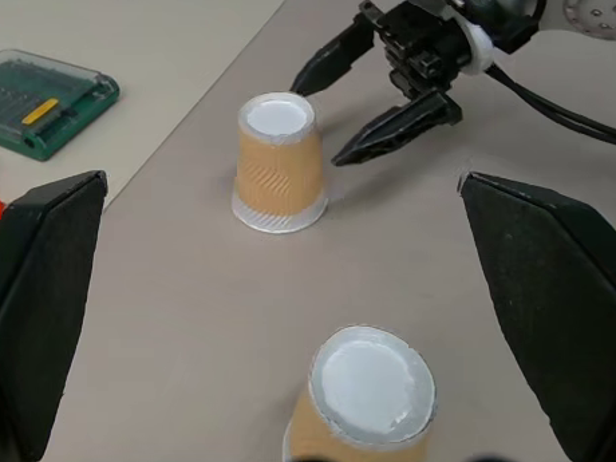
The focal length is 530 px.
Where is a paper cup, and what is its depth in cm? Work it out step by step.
Location: (280, 194)
Edges: (279, 93), (279, 232)
Size in pixels = 232 - 93 = 139 px
Actual size: about 10.0 cm
Depth = focal length * actual size / size in pixels = 530 * 10.0 / 139 = 38.1 cm
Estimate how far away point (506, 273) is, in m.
0.088
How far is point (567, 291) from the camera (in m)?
0.072
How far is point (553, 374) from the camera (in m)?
0.075
